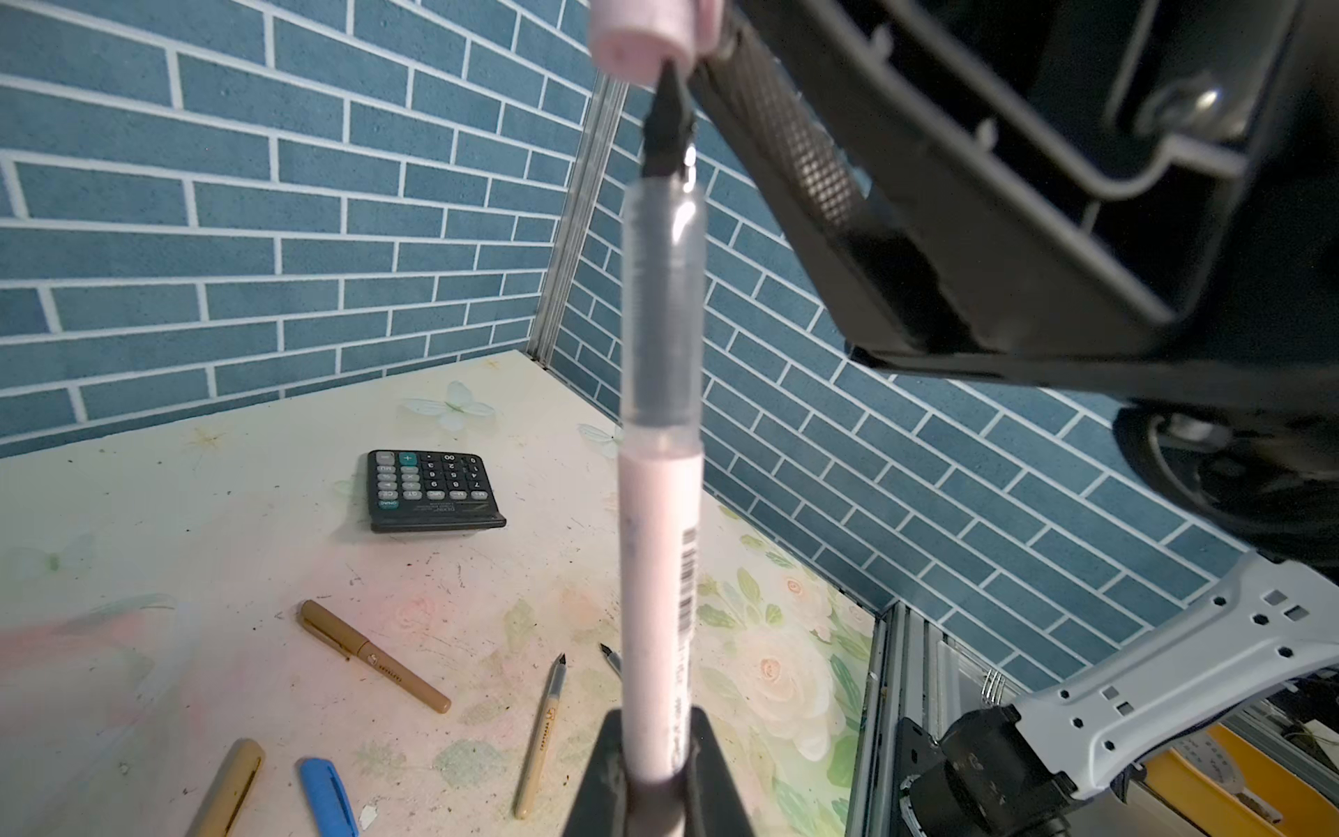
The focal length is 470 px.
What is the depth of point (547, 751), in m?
0.370
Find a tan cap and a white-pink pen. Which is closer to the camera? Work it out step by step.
Tan cap: pixel (229, 785), depth ≈ 27.9 cm
White-pink pen: pixel (656, 544), depth ≈ 6.5 cm
Comparison: 6.5 < 27.9
Answer: white-pink pen
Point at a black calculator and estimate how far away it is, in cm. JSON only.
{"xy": [431, 487], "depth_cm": 49.0}
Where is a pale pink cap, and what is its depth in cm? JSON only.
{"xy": [643, 28], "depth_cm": 5.3}
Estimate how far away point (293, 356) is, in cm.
52.7
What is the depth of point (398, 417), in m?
0.586
